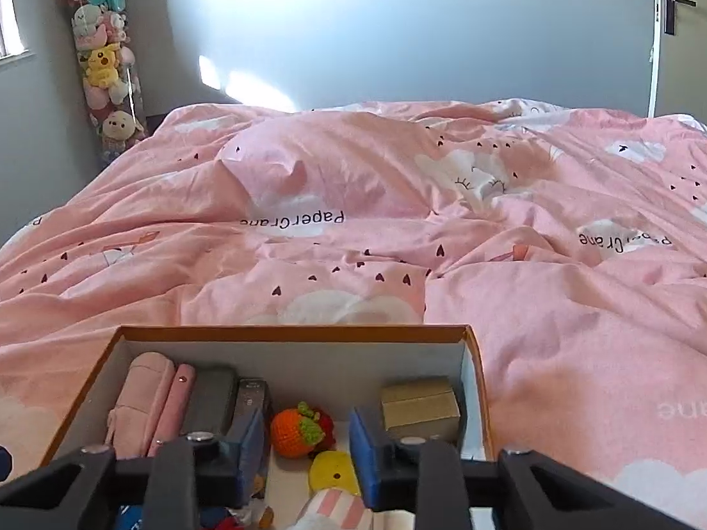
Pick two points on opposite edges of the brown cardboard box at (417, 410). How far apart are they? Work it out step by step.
True size ≈ 6.1 cm
Edges: (383, 410), (459, 410)
Apparent size = 459 - 383 = 76 px
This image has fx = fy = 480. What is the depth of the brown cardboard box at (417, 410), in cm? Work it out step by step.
Distance = focal length * true size / apparent size = 480 * 6.1 / 76 = 38.5 cm
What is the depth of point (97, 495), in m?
0.071
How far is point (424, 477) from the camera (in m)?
0.081
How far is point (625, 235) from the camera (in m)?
0.604
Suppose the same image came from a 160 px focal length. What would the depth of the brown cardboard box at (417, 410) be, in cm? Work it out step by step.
Distance = focal length * true size / apparent size = 160 * 6.1 / 76 = 12.8 cm
